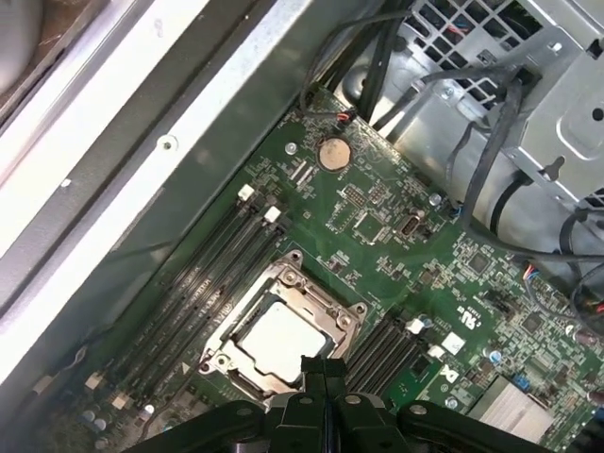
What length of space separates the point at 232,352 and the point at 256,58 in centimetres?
19.4

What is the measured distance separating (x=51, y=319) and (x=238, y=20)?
0.287 feet

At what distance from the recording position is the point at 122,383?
0.235m

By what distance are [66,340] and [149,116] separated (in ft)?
0.491

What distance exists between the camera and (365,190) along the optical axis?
0.813 ft

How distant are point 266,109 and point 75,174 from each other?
125 mm

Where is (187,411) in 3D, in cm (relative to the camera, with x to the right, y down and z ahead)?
(-7.7, 12.0, 24.7)

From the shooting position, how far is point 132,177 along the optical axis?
92mm

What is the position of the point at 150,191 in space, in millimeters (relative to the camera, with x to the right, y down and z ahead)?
(-38, -10, 93)

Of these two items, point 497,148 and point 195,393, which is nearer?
point 497,148

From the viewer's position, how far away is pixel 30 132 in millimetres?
253

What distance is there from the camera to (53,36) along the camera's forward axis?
0.799 feet

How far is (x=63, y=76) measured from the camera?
25.1 centimetres

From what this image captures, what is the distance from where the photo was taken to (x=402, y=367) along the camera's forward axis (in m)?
0.250

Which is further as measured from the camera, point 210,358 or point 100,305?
point 210,358

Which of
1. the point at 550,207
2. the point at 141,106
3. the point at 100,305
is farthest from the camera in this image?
the point at 550,207

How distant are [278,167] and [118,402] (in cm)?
17.7

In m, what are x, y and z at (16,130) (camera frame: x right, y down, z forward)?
(-0.195, -0.069, 0.252)

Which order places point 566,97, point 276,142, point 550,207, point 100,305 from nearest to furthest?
point 566,97
point 100,305
point 276,142
point 550,207

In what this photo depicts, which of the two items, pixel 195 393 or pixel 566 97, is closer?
pixel 566 97

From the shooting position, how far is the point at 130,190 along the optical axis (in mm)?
92

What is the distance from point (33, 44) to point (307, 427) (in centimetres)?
28.7

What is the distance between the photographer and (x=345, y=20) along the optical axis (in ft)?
0.674
